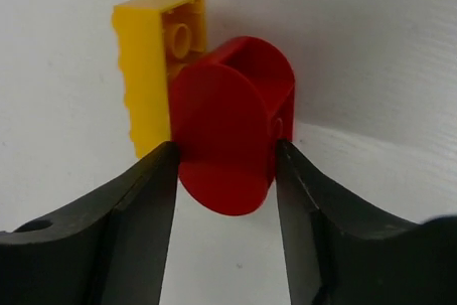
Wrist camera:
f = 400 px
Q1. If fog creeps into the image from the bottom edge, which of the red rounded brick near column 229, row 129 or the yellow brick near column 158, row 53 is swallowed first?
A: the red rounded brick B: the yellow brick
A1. A

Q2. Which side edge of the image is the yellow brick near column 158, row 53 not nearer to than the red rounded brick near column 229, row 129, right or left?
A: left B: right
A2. B

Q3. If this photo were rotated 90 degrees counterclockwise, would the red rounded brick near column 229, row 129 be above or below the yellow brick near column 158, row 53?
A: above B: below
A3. A

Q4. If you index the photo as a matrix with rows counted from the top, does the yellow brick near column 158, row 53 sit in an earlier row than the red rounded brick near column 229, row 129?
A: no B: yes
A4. B

